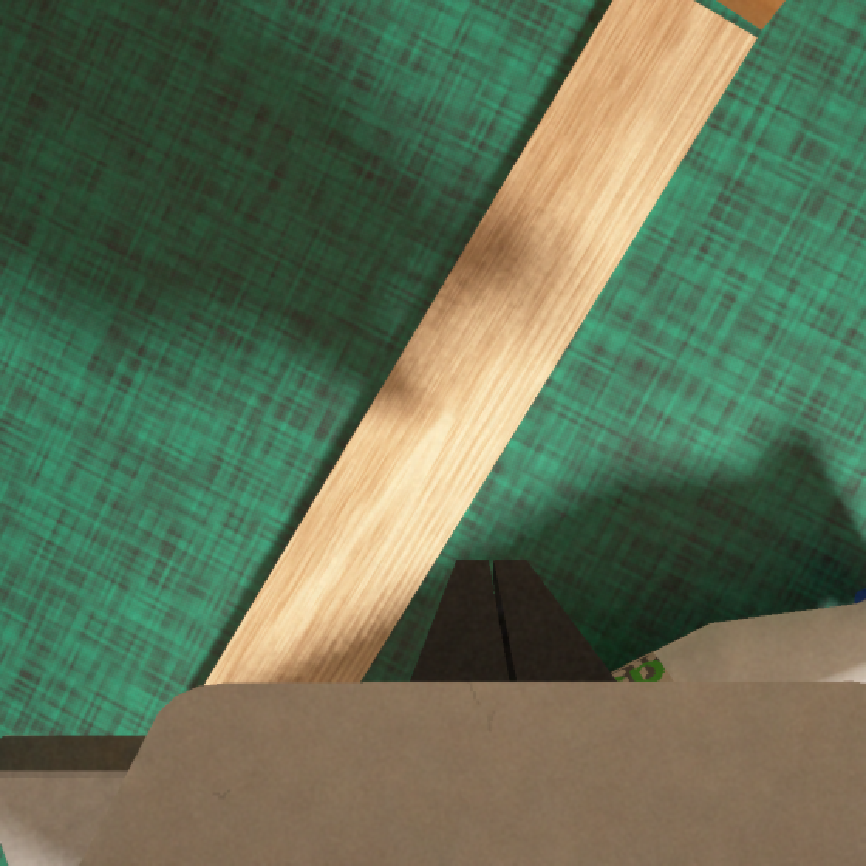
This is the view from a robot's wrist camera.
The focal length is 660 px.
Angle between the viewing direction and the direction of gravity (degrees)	4°
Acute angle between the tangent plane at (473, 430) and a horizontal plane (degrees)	0°
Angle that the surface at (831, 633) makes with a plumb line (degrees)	22°
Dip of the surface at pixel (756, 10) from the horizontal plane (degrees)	90°
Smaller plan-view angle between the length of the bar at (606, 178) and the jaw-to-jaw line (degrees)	59°
